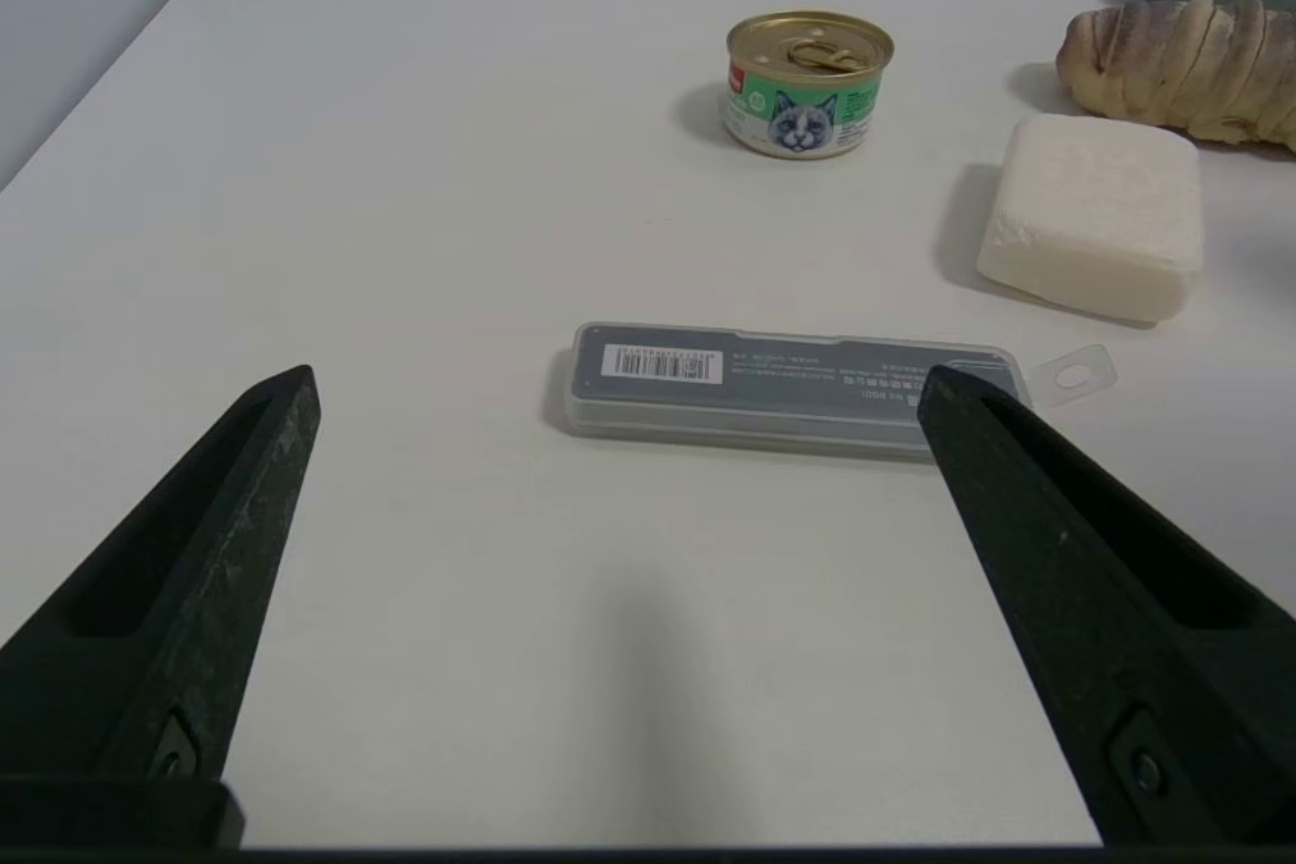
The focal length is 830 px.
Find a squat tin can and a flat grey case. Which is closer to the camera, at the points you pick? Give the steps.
Squat tin can: at (807, 85), depth ≈ 31.3 cm
Flat grey case: at (793, 385), depth ≈ 22.4 cm
Compare the depths: 22.4 < 31.3
Closer: flat grey case
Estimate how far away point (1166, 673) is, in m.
0.072
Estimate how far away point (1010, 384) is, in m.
0.224
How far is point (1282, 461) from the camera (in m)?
0.217
